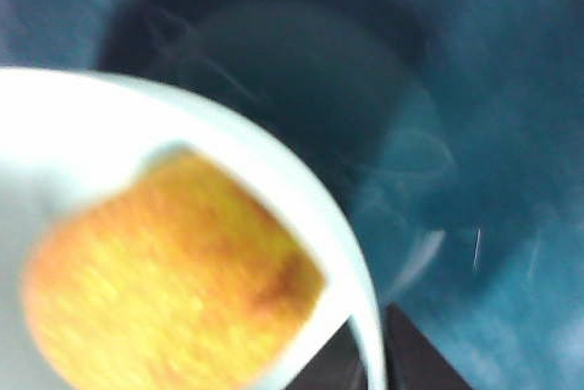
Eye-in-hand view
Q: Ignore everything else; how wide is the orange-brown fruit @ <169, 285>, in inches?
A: 2 in
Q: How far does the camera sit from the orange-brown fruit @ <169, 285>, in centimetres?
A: 11 cm
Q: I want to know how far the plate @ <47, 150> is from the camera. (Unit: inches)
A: 5 in
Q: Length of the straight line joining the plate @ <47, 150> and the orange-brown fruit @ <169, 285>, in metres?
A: 0.05 m
